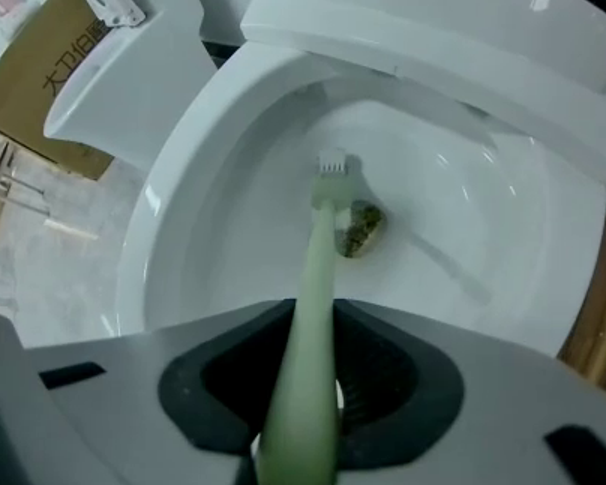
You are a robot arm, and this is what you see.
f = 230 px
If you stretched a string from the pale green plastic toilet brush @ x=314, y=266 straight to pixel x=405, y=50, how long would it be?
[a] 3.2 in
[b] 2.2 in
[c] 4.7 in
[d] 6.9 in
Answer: d
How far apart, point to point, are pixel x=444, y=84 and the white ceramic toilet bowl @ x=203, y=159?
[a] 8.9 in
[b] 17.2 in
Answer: a
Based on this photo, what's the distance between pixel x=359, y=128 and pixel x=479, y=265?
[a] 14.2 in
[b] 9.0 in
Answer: b
